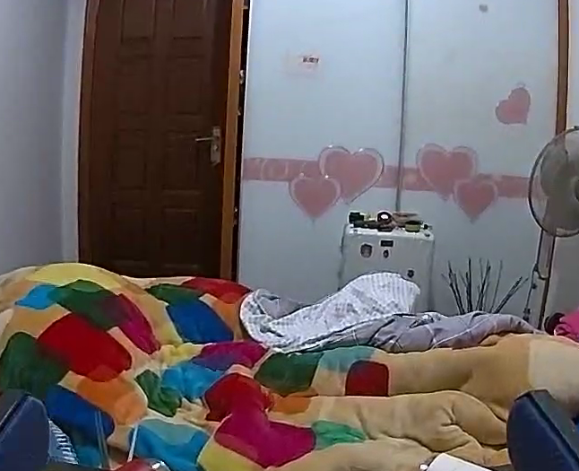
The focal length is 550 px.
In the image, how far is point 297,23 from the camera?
2.277 meters

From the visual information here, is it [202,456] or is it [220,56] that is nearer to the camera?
[202,456]

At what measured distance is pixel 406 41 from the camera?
228.8 centimetres

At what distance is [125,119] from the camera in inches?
115.10

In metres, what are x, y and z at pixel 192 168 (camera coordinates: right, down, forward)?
(-0.531, -0.369, 2.972)

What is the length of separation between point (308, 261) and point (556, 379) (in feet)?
5.351

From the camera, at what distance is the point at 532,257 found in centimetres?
241.0

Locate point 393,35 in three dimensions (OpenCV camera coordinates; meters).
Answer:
(0.461, -0.878, 2.283)

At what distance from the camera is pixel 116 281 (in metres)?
1.222

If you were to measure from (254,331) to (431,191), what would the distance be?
1.401m

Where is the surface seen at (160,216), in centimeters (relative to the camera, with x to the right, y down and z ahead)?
(-71.5, -10.6, 301.4)

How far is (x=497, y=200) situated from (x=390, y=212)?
20.10 inches

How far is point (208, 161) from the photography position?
2.966 metres

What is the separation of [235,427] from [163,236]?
2317mm

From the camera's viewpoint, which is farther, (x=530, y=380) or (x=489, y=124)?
(x=489, y=124)

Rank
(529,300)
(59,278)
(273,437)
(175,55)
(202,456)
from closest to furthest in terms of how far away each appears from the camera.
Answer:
(202,456) → (273,437) → (59,278) → (529,300) → (175,55)

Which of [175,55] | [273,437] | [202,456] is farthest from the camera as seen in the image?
[175,55]

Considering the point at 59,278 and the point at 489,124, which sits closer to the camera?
the point at 59,278

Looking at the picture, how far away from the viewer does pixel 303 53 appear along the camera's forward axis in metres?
2.300

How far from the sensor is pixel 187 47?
112.72 inches

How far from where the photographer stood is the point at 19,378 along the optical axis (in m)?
0.866

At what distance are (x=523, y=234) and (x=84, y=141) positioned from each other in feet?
7.740

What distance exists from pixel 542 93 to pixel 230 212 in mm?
1541
